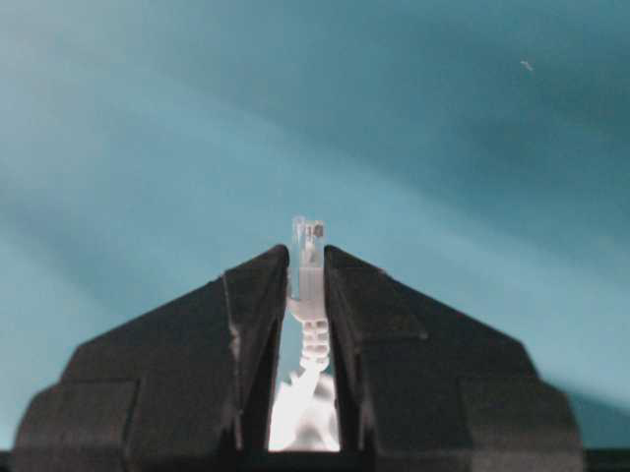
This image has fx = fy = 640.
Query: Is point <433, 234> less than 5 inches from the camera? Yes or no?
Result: No.
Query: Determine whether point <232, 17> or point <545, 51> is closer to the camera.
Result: Point <545, 51>.
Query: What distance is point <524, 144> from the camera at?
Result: About 9.1 inches.
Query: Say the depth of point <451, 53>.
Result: About 9.5 inches.
